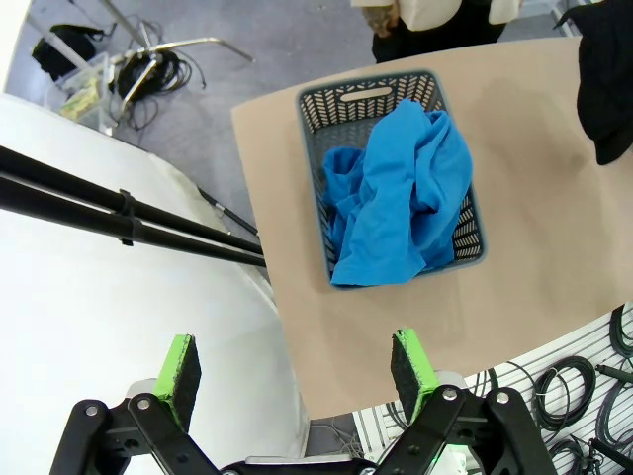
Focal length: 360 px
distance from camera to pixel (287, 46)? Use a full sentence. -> Pixel (287, 46) lies at roughly 1629mm from the camera.
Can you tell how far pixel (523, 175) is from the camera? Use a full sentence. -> Pixel (523, 175) has a depth from the camera of 575mm.
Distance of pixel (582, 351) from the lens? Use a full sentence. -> The estimated depth of pixel (582, 351) from the camera is 647mm.
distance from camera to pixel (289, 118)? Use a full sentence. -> Looking through the camera, pixel (289, 118) is about 638mm away.
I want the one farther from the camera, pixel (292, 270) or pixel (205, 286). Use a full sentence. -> Depth comparison of pixel (292, 270) and pixel (205, 286): the farther is pixel (205, 286).
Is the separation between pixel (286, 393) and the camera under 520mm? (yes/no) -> No.
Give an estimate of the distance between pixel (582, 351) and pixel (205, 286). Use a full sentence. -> The distance from pixel (582, 351) to pixel (205, 286) is 1040mm.
